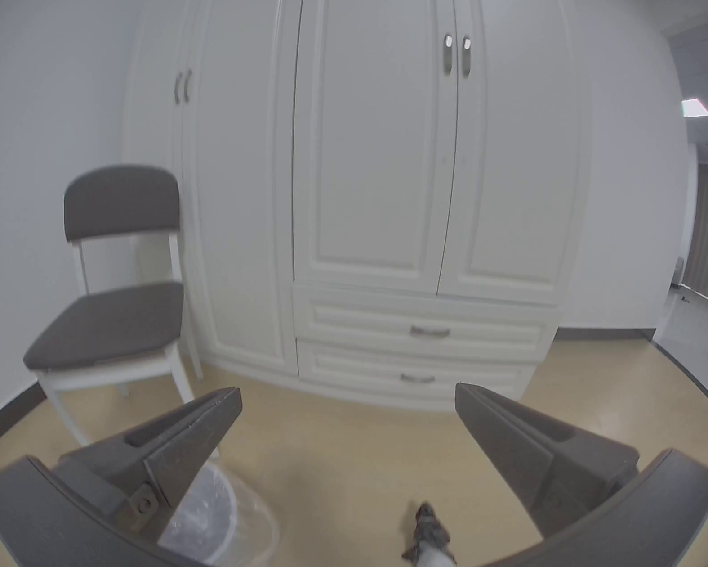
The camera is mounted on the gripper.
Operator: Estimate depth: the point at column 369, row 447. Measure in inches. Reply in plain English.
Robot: I'd say 24.7 in.
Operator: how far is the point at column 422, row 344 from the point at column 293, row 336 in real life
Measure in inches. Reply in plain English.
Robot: About 15.6 in.
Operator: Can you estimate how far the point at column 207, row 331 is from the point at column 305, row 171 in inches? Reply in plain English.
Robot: My estimate is 27.2 in.
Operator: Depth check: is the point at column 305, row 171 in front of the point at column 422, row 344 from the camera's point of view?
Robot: Yes.
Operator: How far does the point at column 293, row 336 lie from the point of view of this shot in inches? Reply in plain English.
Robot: I'd say 28.5 in.
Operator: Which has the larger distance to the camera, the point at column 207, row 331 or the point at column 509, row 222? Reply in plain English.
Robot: The point at column 207, row 331, I'd say.
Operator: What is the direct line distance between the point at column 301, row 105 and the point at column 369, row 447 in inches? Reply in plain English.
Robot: Somewhere around 38.1 in.
